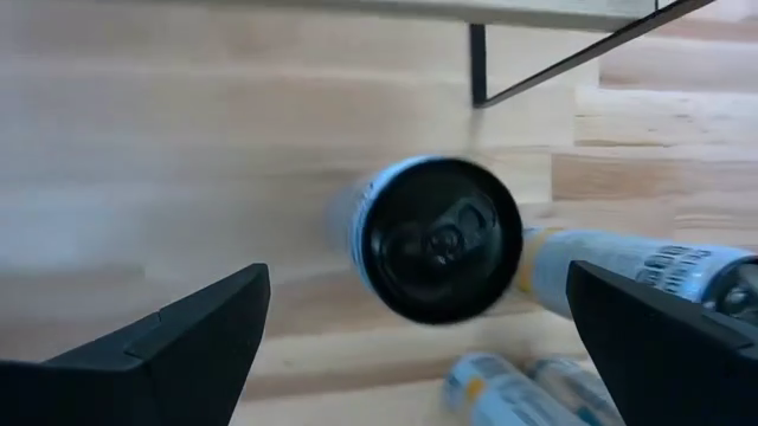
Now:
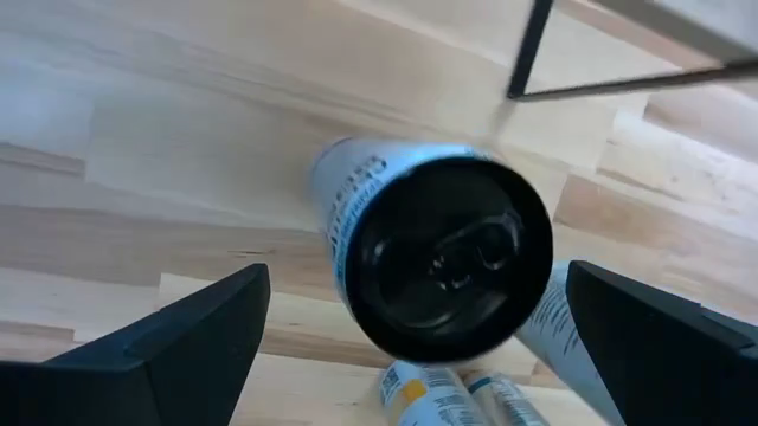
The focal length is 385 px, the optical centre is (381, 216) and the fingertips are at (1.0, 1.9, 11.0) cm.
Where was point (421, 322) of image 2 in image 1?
[434, 294]
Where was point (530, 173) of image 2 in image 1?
[515, 163]
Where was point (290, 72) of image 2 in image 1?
[290, 144]
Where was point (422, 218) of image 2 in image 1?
[410, 214]
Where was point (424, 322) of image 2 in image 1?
[437, 293]
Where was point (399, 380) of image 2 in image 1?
[459, 382]
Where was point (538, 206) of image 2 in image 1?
[497, 182]
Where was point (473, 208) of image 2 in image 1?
[447, 198]
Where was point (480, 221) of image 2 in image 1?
[455, 206]
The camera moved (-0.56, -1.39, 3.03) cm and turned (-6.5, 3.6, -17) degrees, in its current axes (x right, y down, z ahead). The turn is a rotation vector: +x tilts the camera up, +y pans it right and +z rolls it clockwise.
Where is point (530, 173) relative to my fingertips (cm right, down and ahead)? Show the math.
In image 1: (515, 163)
Lens distortion: small
Corrected for the turn = (515, 163) rotated by (6.5, -3.6, 17) degrees = (507, 158)
Shift in x = 507 − 530 = -23 px
Pixels from centre = 507 − 381 = 126 px
Depth = (focal length × move right − pixels from centre × move ahead) / shift = (385 × (-0.56) − 126 × 3.03) / (-23) = (-215.6 − 381.78) / (-23) = -597.38 / (-23) = 26.0 cm
Right of the camera = (x − centre x) × depth / focal length = (530 − 381) × 26.0 / 385 = 10.1 cm
Down from the camera = (y − centre y) × depth / focal length = (173 − 216) × 26.0 / 385 = -2.9 cm
From the fingertips = (right, down, depth) − fingertips = (10.1, -2.9, 26.0) − (1.0, 1.9, 11.0) = (9.1, -4.8, 15.0) cm
Would the fingertips close on that exact spot? no
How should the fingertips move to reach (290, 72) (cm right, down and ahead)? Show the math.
In image 1: (290, 144)
Lens distortion: small
Corrected for the turn = (290, 144) rotated by (6.5, -3.6, 17) degrees = (294, 68)
Shift in x = 294 − 290 = 4 px, too small to triangulate
Estimated depth ≈ 22.0 cm
Right of the camera = (x − centre x) × depth / focal length = (290 − 381) × 22.0 / 385 = -5.2 cm
Down from the camera = (y − centre y) × depth / focal length = (72 − 216) × 22.0 / 385 = -8.2 cm
From the fingertips = (right, down, depth) − fingertips = (-5.2, -8.2, 22.0) − (1.0, 1.9, 11.0) = (-6.2, -10.1, 11.0) cm
Would the fingertips close on that exact spot? no
